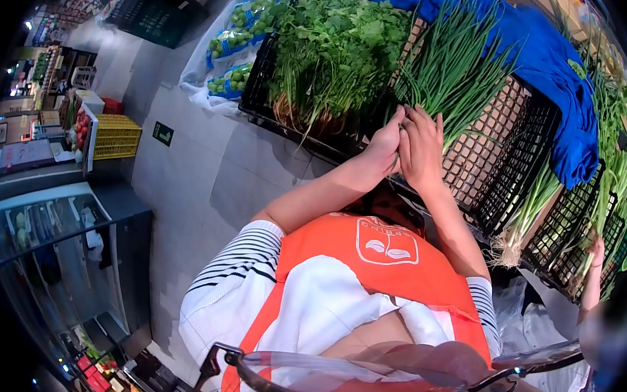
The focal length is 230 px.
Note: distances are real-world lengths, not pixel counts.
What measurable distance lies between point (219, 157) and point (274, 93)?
1234 mm

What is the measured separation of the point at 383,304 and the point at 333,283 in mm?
48

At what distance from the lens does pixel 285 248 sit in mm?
252

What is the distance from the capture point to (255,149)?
1.469 m

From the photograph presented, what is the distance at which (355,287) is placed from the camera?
0.186 metres

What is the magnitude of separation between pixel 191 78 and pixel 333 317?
991mm

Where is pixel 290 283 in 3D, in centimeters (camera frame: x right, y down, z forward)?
(-2.0, 7.7, 18.6)

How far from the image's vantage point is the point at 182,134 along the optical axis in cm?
160.4

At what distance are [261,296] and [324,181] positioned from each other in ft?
0.651

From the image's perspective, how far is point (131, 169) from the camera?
173.9cm

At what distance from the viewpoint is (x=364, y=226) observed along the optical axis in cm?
29.2

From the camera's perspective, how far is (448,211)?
0.324 m

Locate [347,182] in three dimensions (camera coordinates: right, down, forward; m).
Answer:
(0.050, -0.019, 0.327)

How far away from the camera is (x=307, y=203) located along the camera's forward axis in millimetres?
345

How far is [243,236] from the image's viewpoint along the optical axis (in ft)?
0.962

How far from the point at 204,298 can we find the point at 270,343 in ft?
0.238

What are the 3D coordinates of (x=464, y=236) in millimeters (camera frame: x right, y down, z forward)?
(260, 70, 319)
